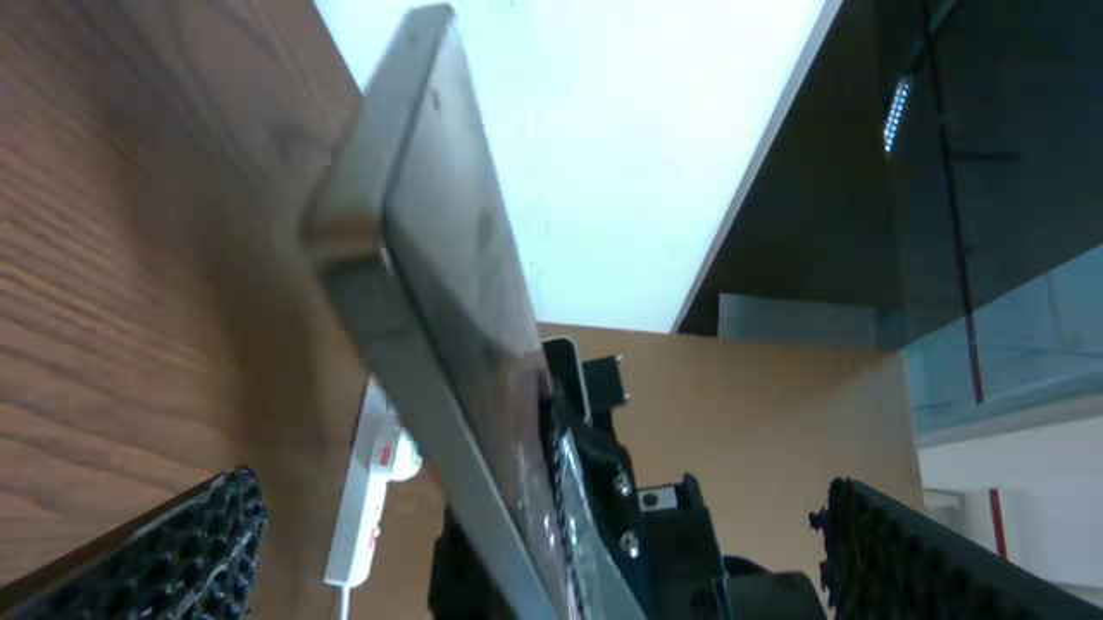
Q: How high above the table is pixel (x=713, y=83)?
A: 30.5 cm
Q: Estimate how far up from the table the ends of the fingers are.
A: 22.6 cm
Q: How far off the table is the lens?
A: 22.9 cm
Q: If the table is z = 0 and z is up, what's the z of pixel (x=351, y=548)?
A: 2.7 cm
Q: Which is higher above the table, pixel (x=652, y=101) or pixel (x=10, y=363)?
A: pixel (x=652, y=101)
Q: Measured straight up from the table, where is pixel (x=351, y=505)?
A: 1.8 cm
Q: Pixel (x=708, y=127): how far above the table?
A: 31.4 cm
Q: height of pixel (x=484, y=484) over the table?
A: 21.7 cm
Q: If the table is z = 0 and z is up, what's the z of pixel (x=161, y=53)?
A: 0.0 cm
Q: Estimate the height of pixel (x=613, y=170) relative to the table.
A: 23.5 cm
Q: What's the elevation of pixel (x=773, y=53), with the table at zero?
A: 34.1 cm
